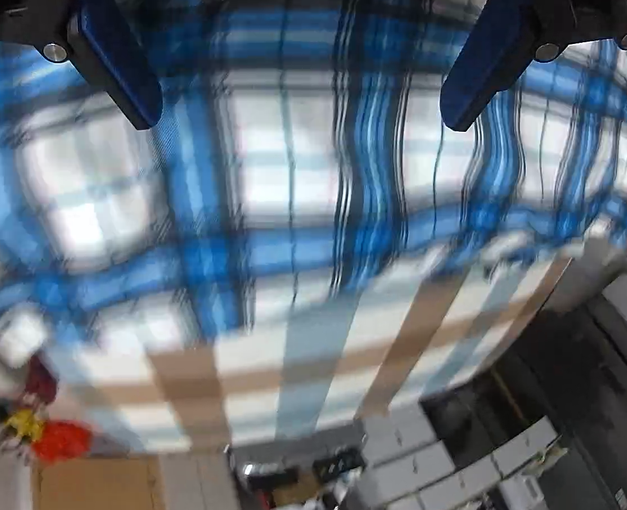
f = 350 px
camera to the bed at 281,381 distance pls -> approximately 36.7 cm
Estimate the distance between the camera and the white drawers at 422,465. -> approximately 120.2 cm
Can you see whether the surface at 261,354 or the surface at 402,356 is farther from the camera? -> the surface at 402,356
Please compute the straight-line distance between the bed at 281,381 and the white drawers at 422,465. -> approximately 121.6 cm
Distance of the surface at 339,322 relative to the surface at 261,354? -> approximately 8.1 cm
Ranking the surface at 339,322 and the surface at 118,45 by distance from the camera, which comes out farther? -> the surface at 339,322
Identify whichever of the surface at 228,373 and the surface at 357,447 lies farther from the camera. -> the surface at 357,447
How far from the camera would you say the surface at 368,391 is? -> approximately 46.6 cm
